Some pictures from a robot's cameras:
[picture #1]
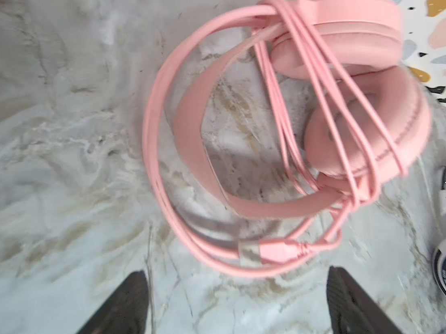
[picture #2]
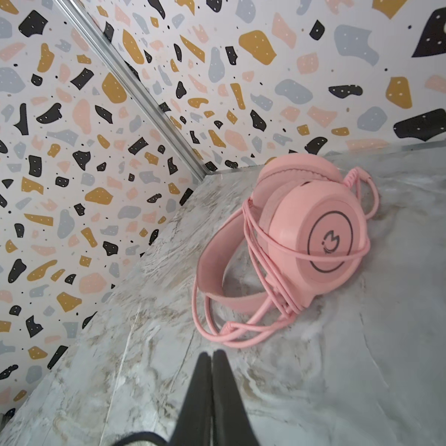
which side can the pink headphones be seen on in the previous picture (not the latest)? right
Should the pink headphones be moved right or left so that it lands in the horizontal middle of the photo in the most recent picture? left
